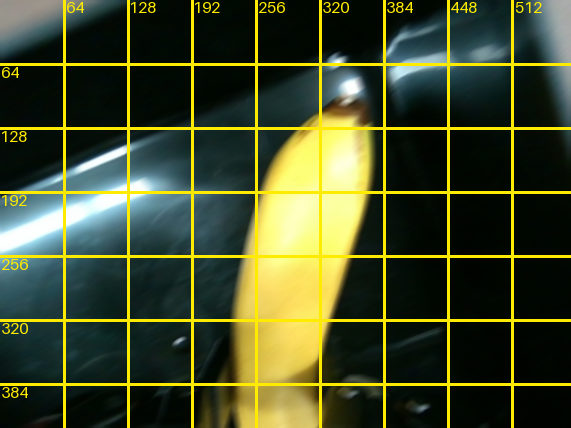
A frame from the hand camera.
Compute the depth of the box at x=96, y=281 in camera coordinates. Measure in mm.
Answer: 204 mm
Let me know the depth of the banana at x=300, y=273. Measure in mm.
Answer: 124 mm
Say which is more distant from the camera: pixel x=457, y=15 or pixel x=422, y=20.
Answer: Pixel x=422, y=20
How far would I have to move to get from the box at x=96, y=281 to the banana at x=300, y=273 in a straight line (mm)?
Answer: 130 mm
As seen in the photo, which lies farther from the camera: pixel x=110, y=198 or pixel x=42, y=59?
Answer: Pixel x=110, y=198
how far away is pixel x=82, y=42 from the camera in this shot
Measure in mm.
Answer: 113 mm
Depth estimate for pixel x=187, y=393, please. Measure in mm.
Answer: 116 mm
